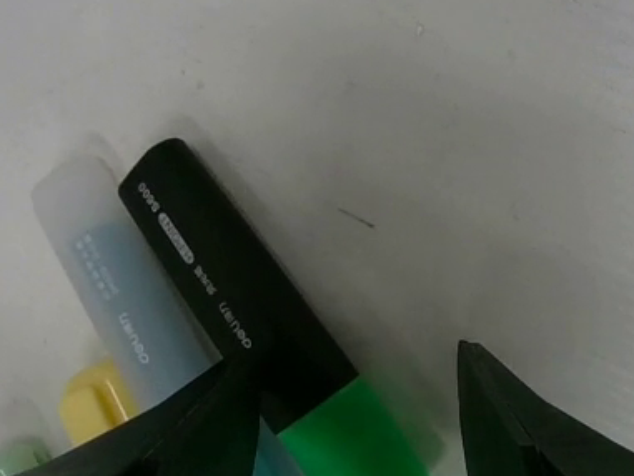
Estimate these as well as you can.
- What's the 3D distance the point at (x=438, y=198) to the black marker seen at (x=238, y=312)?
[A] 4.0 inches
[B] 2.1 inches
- [B] 2.1 inches
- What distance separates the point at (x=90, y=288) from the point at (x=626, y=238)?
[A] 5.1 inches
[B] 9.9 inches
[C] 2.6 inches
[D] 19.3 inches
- [A] 5.1 inches
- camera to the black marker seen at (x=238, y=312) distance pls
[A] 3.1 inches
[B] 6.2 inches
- [B] 6.2 inches
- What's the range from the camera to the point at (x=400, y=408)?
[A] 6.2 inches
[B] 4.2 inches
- [A] 6.2 inches
